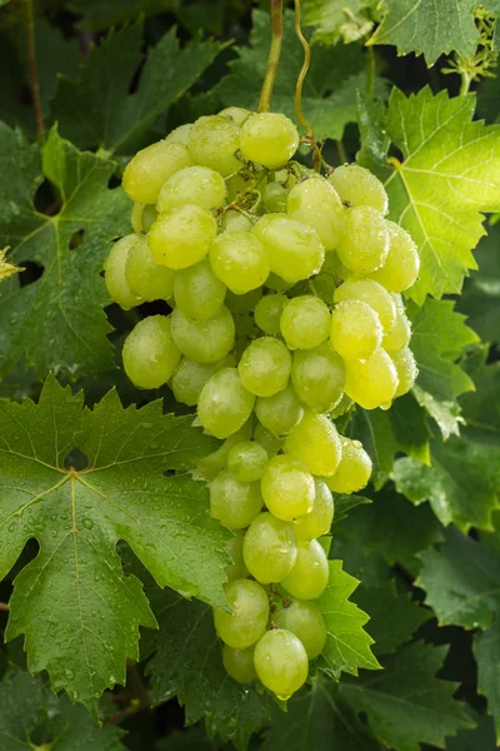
Test: the grape bunch width greater than 56 mm? Return a boolean.
true
Hey, how wide's the green grape near <150, 352> (mm)?
20 mm, roughly.
Along its longest axis, how long is the grape bunch (mm)?
Around 205 mm, longest side.
